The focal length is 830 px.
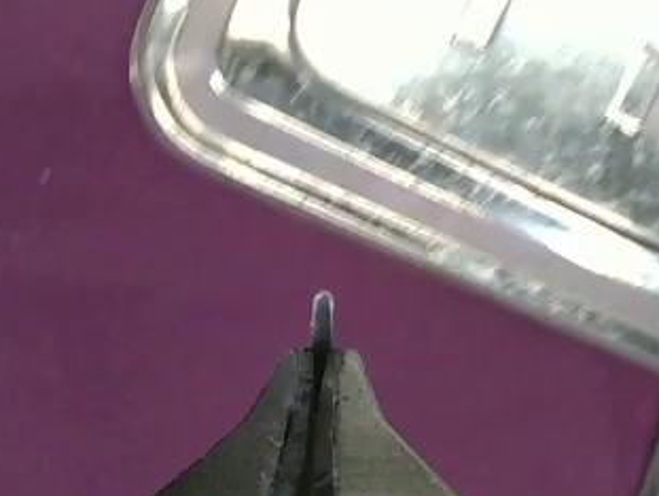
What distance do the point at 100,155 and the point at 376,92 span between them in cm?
8.7

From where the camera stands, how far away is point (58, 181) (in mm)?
255

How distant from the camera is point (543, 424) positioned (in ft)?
0.959

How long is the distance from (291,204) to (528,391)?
0.351ft

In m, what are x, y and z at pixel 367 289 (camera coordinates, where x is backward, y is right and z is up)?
(-0.274, 0.013, -0.014)

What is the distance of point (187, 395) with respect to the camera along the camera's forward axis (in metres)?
0.275

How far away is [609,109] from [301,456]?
209 millimetres

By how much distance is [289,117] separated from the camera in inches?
10.14

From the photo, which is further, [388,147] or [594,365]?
[594,365]

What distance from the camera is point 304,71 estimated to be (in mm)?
255

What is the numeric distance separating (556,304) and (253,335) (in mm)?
104

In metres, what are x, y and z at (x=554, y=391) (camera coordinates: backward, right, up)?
(-0.290, 0.080, -0.051)

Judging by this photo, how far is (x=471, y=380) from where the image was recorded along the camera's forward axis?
11.23 inches

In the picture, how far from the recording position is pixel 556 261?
278 mm

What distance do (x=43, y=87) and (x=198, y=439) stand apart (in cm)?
12.3

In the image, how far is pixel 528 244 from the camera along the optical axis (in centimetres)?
27.6

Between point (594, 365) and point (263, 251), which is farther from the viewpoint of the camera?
point (594, 365)

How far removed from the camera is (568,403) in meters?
0.291

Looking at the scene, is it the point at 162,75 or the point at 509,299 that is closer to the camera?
the point at 162,75

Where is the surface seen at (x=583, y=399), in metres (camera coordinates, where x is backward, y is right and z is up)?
(-0.292, 0.091, -0.054)
